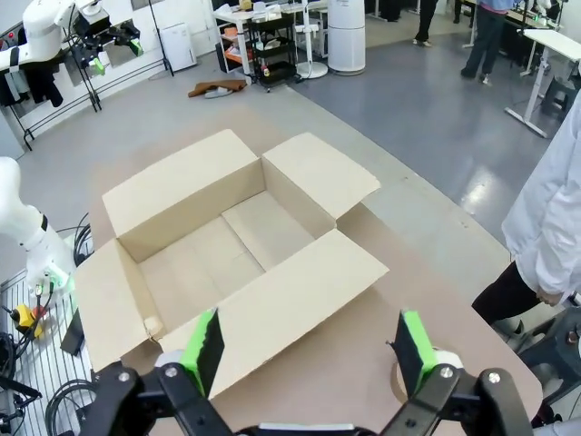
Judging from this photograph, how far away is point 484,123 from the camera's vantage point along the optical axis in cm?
242.1

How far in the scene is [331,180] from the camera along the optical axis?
1.967ft

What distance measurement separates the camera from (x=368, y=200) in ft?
6.296

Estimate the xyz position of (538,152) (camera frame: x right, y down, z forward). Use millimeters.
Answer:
(2120, -631, 2133)

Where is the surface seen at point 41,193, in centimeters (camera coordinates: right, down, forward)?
(-229.6, -30.4, 234.6)

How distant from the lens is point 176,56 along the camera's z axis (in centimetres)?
348.0

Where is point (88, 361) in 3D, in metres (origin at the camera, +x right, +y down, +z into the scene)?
(-0.511, 0.344, 0.656)

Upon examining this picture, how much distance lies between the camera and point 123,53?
3.253m

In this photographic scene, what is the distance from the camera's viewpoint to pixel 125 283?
50.0cm

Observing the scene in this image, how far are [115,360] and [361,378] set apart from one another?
1.276ft

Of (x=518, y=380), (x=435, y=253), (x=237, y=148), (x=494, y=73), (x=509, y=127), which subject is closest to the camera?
(x=518, y=380)

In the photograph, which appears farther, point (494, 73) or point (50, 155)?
point (494, 73)

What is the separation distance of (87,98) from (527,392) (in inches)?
180.48

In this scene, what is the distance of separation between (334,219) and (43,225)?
77.6cm

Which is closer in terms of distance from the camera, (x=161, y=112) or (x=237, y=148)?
(x=237, y=148)

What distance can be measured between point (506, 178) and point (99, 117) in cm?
403.3

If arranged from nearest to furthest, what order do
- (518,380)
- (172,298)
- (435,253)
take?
1. (518,380)
2. (172,298)
3. (435,253)

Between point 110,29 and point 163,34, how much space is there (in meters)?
3.429

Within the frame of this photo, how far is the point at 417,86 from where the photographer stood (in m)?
2.892

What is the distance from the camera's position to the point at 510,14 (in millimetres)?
2373

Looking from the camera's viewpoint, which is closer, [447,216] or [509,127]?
[447,216]

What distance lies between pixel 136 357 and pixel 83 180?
243.6 centimetres

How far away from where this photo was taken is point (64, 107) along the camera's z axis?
124.65 inches
